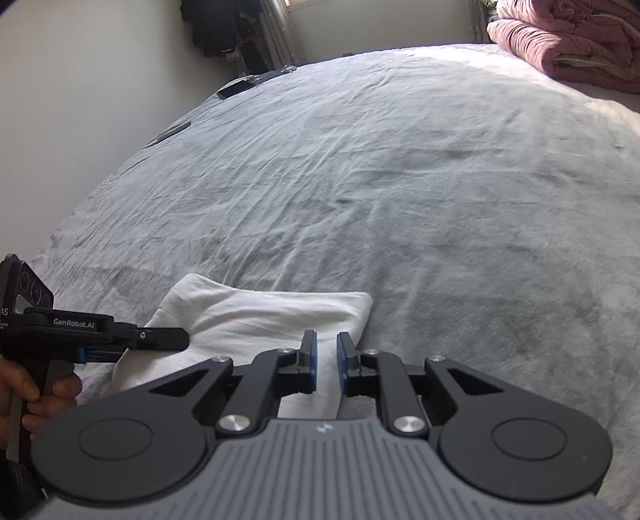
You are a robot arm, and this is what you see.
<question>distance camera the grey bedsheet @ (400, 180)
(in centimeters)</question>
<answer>30.9 centimeters</answer>
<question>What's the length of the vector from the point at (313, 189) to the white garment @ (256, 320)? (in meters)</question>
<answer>0.191 meters</answer>
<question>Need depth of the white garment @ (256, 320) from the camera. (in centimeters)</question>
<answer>20.6 centimeters</answer>
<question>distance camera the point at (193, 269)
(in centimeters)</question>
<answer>30.6 centimeters</answer>
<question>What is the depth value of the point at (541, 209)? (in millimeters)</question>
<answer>219 millimeters</answer>
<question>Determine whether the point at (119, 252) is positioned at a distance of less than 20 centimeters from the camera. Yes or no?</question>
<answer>no</answer>
